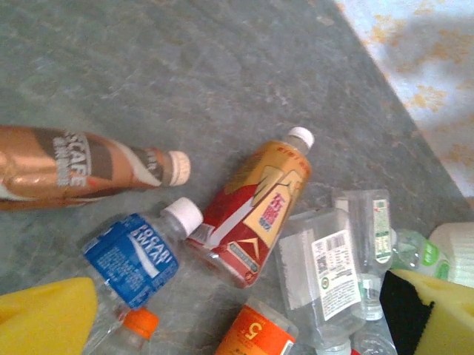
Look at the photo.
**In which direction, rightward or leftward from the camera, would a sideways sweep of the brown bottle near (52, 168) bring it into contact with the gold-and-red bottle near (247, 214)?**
Rightward.

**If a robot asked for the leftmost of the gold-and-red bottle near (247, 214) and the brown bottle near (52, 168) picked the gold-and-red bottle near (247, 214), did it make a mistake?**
Yes.

